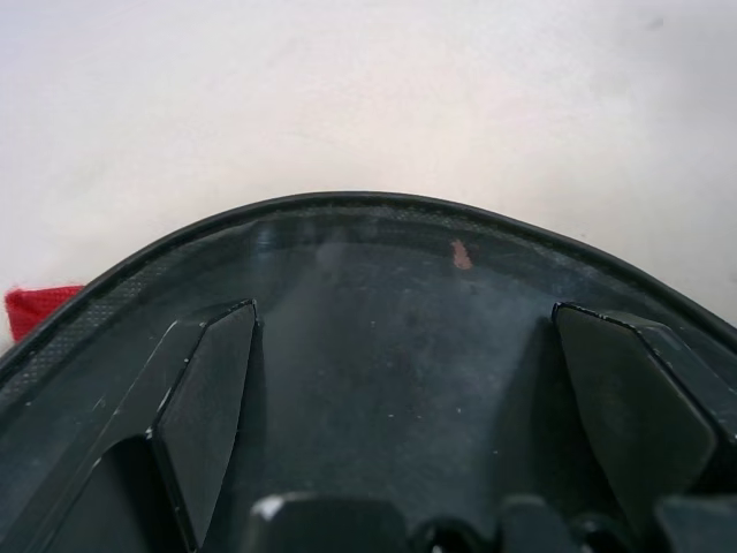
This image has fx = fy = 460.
1. Which is further off, the spot at pixel column 707, row 279 or the spot at pixel column 466, row 448? Answer in a sentence.
The spot at pixel column 707, row 279 sits farther back.
2. Which is further off, the spot at pixel column 103, row 173 or the spot at pixel column 462, row 228? Answer in a sentence.
The spot at pixel column 103, row 173 sits farther back.
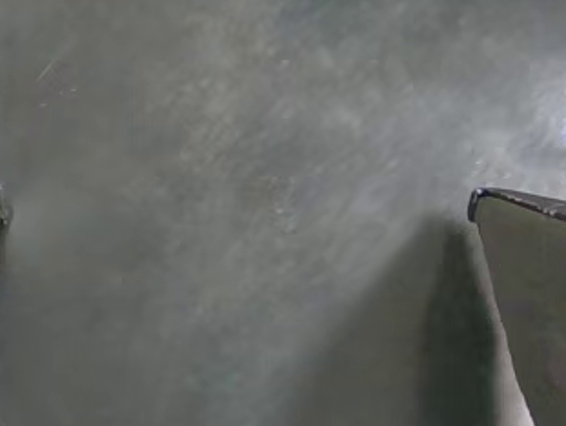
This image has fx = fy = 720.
3. Which is further off, the spot at pixel column 383, row 57 or the spot at pixel column 437, row 425? Answer in a sentence.
The spot at pixel column 383, row 57 sits farther back.
